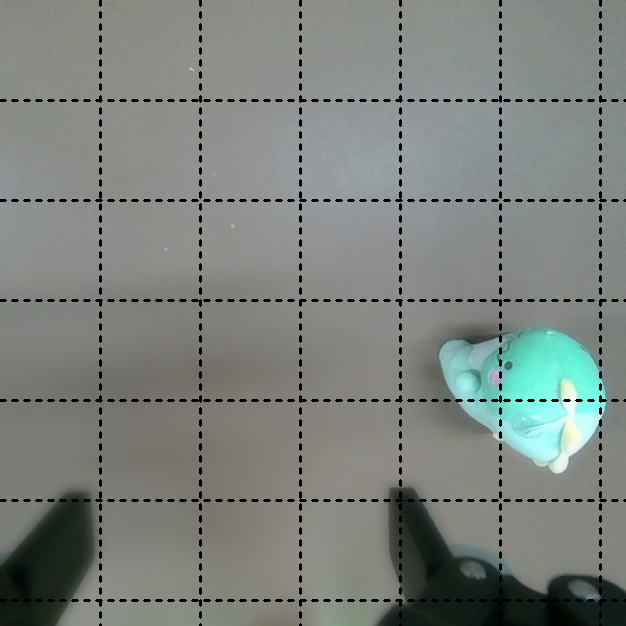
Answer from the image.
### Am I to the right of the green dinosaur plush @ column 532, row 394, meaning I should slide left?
No.

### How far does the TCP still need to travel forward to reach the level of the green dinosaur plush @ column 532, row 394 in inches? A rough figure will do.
11 in.

